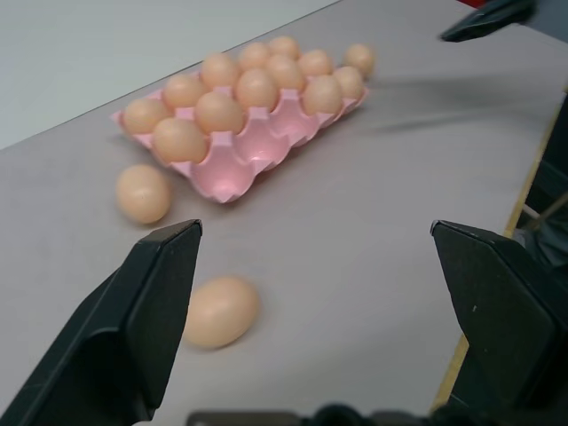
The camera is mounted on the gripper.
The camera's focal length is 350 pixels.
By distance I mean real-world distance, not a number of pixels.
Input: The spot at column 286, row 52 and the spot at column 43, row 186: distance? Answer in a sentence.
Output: The straight-line distance between the spot at column 286, row 52 and the spot at column 43, row 186 is 267 mm.
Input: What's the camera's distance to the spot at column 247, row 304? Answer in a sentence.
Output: The depth of the spot at column 247, row 304 is 204 mm.
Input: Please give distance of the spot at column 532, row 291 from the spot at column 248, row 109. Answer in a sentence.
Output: distance from the spot at column 532, row 291 to the spot at column 248, row 109 is roughly 284 mm
